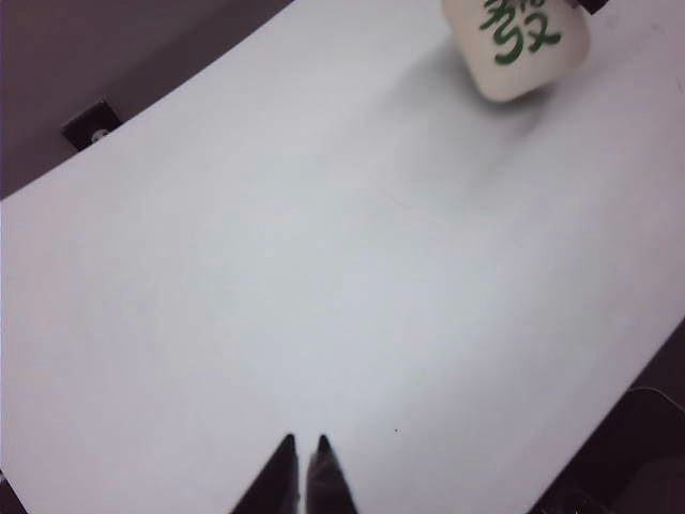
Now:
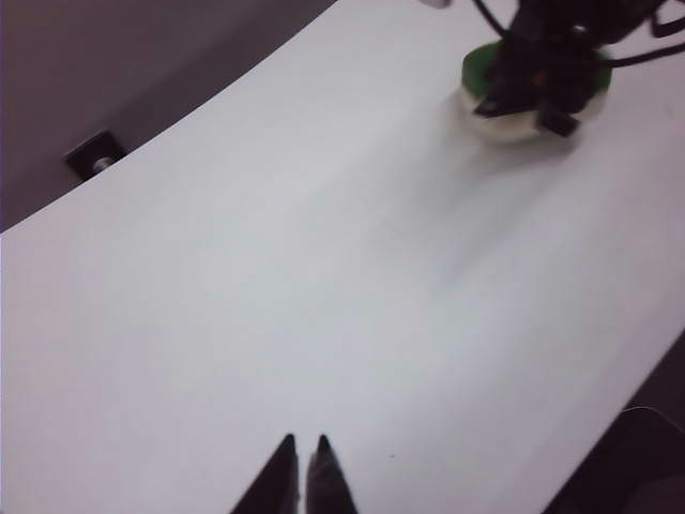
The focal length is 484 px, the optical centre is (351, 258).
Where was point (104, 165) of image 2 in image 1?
[100, 136]
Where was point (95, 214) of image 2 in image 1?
[90, 188]
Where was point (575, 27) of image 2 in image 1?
moved
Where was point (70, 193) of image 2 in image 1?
[64, 165]
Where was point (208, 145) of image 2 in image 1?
[207, 118]
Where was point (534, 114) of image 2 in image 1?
moved
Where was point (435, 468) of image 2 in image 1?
[435, 456]
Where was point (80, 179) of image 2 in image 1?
[77, 151]
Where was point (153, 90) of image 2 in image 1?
[152, 60]
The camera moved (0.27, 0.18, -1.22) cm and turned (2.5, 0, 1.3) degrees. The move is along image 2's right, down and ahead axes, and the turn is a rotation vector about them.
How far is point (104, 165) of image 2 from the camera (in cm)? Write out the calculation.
Same point in image 1: (100, 136)
Lens distortion: small
Corrected for the turn = (100, 136) rotated by (-2.5, 0, -1.3) degrees = (100, 164)
Disparity in x = 100 - 104 = -4 px, too small to triangulate
Depth by eye ≈ 83.4 cm
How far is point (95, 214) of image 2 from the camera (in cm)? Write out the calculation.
Same point in image 1: (90, 188)
Lens distortion: small
Corrected for the turn = (90, 188) rotated by (-2.5, 0, -1.3) degrees = (90, 215)
Disparity in x = 90 - 95 = -5 px, too small to triangulate
Depth by eye ≈ 43.0 cm
